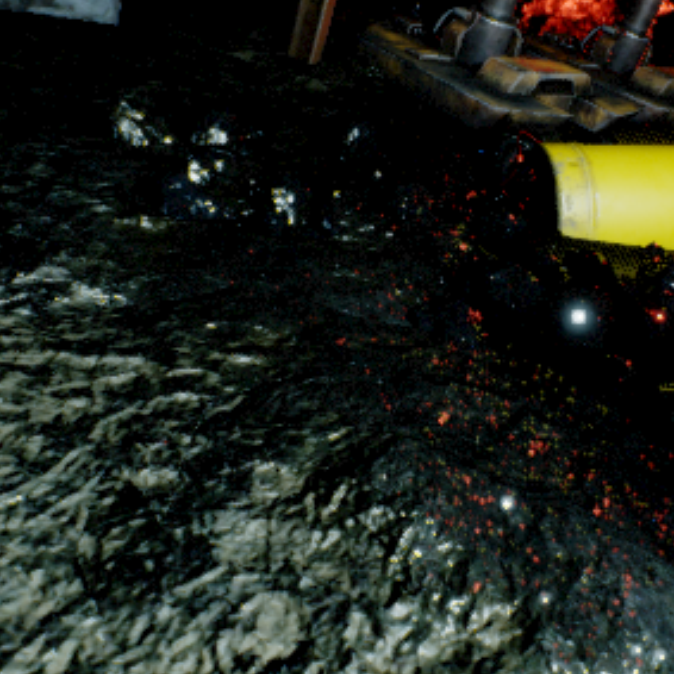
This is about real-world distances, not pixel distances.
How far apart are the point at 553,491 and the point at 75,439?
1192mm

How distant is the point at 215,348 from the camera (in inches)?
91.5

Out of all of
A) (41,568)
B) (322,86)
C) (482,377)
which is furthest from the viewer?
(322,86)

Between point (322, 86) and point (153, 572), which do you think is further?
point (322, 86)

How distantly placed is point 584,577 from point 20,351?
4.96 feet

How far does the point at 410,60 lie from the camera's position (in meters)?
5.07

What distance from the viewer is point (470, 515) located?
69.9 inches

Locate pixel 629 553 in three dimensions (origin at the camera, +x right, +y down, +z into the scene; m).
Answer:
(0.68, 0.49, 1.73)

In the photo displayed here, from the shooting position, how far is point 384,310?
9.29 ft

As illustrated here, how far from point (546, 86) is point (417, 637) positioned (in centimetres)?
464

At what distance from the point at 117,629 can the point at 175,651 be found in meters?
0.11

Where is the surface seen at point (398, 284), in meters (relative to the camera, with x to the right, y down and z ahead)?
(0.26, -0.22, 2.97)

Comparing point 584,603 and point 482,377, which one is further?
point 482,377

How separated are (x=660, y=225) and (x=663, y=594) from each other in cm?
285

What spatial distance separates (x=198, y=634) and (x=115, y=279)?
4.46 ft

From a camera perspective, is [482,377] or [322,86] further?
[322,86]

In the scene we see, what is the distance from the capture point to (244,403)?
2.10 m

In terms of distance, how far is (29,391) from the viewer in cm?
201

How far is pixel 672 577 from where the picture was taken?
5.62 ft

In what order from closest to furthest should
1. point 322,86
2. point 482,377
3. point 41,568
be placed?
point 41,568 < point 482,377 < point 322,86

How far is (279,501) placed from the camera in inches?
70.2

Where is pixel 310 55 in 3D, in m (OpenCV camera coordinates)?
(-0.15, -1.90, 5.00)

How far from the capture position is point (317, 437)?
200 cm
